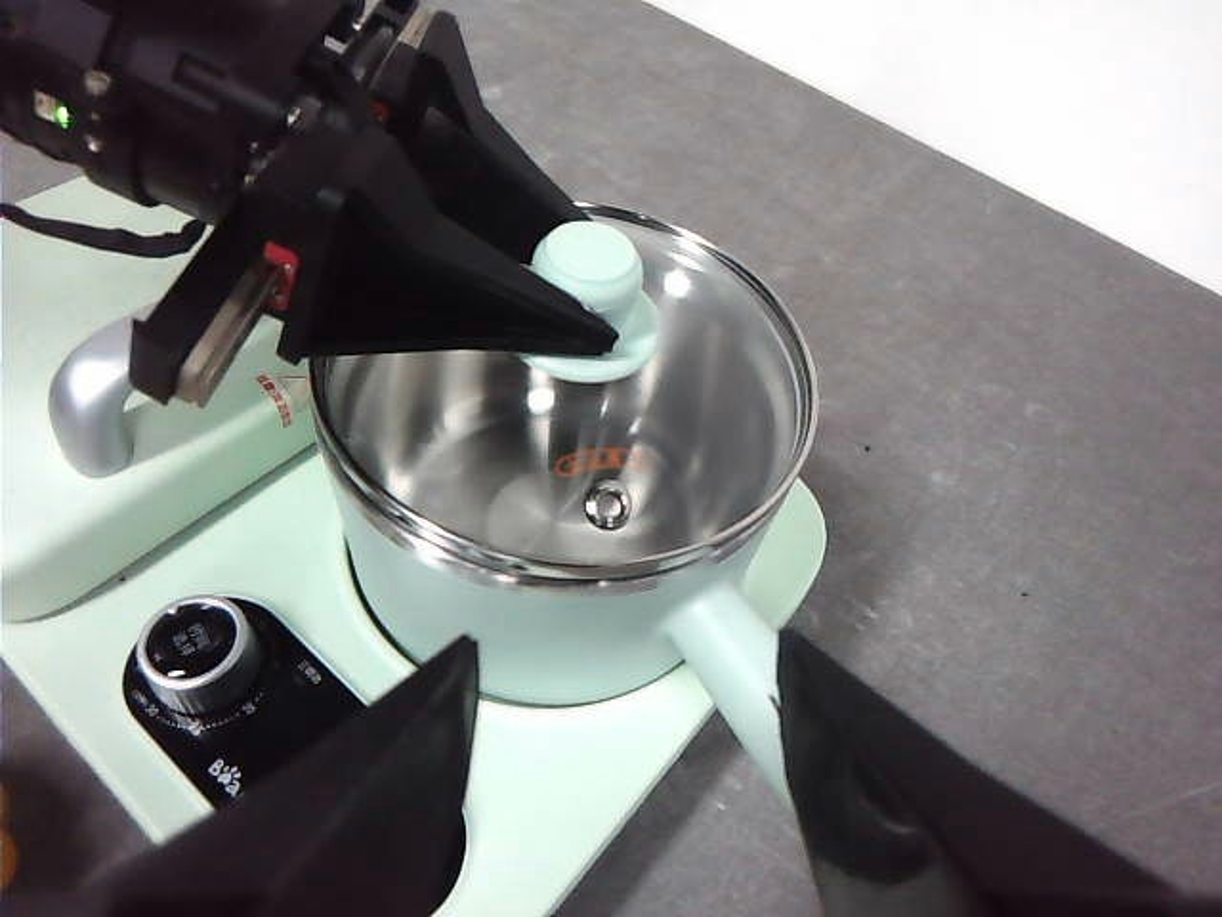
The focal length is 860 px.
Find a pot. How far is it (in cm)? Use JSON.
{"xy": [554, 511], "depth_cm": 34.4}
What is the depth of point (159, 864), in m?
0.070
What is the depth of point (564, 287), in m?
0.238
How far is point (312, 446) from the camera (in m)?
0.347
